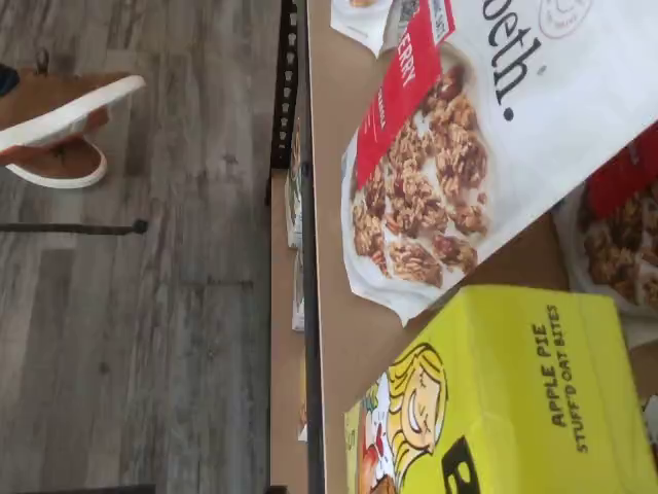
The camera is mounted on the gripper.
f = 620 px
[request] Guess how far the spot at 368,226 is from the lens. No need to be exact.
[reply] 309 millimetres.
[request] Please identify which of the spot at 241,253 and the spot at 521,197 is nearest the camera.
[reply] The spot at 521,197.
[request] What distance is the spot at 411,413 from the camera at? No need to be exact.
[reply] 215 millimetres.
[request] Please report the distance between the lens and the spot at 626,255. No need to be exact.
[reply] 315 millimetres.
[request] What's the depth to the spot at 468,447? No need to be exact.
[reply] 168 millimetres.
